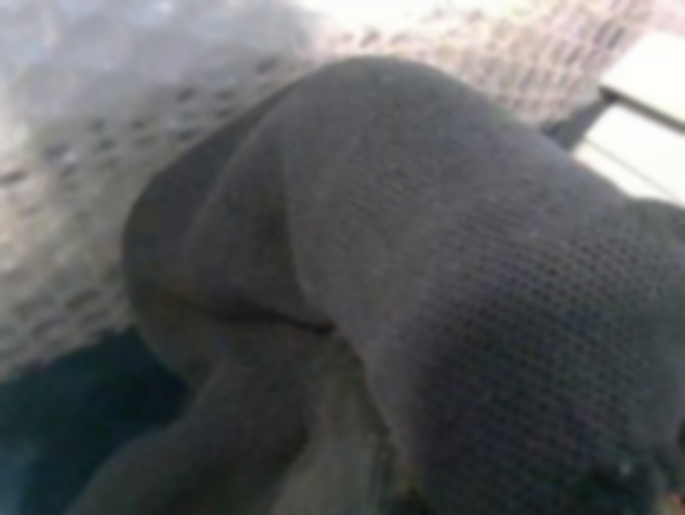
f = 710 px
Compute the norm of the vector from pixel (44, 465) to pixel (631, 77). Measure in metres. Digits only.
0.160

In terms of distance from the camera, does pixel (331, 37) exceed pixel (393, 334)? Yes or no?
yes

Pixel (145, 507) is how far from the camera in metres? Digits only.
0.121

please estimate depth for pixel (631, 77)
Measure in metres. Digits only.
0.117

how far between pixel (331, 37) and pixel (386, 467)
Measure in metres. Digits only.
0.083

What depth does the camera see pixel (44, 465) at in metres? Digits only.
0.180

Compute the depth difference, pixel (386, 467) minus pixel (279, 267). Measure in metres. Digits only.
-0.034

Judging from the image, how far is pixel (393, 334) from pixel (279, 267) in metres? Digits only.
0.038

